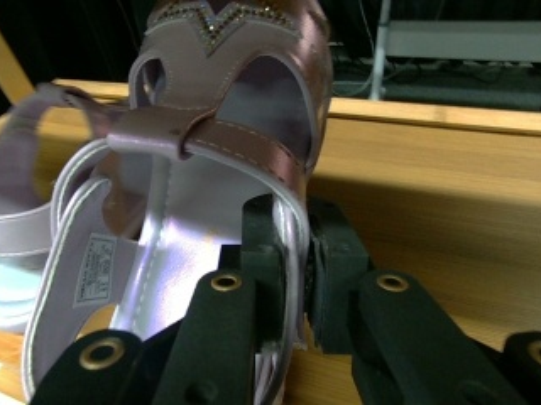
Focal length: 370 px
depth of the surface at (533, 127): 9 in
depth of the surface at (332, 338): 3 in
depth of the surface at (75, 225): 4 in
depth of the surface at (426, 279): 6 in
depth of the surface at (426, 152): 9 in
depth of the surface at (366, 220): 8 in
